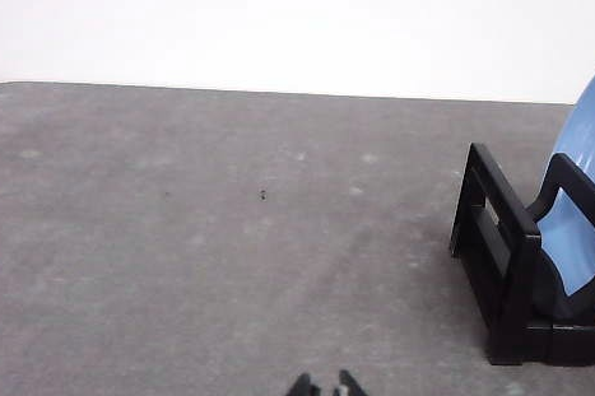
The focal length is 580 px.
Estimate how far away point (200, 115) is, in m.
0.638
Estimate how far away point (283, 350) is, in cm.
31.1
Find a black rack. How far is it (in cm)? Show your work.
Pixel: (539, 324)
Endpoints: (581, 364), (586, 176)
Apparent size = sqrt((586 - 581)**2 + (364 - 176)**2) = 188 px
Real size ~ 10.6 cm
Distance = focal length * real size / apparent size = 580 * 10.6 / 188 = 32.7 cm
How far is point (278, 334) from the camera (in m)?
0.323
